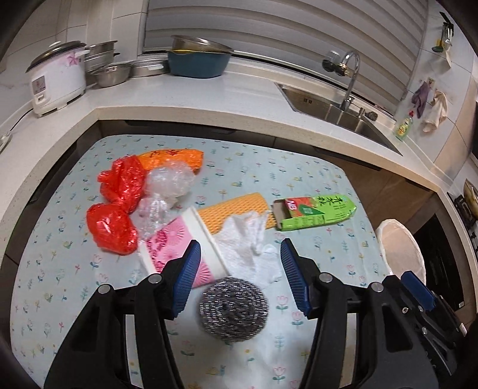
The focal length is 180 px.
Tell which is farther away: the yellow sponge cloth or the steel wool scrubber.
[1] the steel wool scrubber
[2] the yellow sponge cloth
2
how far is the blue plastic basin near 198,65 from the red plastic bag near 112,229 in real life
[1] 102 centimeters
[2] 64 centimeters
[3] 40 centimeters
2
